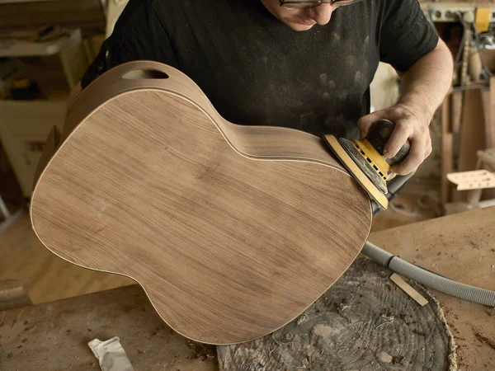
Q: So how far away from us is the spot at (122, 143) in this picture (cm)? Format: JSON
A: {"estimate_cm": 93}
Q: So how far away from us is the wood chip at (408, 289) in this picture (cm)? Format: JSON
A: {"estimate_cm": 118}
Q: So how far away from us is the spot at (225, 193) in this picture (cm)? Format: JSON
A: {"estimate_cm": 102}
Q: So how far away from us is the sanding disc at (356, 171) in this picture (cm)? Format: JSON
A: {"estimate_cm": 104}
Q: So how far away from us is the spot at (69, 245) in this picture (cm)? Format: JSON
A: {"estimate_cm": 99}
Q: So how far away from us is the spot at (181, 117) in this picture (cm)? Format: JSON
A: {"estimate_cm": 94}
